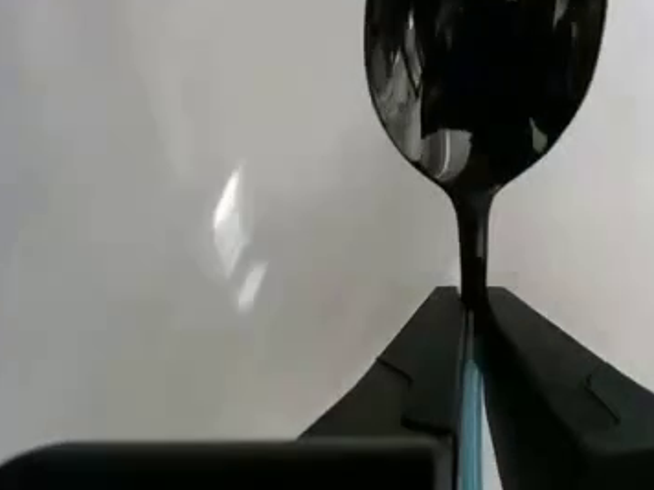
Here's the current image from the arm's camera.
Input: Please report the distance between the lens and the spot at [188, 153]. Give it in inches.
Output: Approximately 5.5 in
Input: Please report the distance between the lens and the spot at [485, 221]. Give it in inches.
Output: Approximately 3.7 in
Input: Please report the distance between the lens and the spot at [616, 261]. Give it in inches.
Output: Approximately 5.5 in
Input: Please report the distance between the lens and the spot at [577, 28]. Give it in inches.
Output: Approximately 3.2 in
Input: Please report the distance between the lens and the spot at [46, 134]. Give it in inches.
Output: Approximately 5.5 in
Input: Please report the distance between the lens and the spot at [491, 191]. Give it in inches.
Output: Approximately 3.6 in
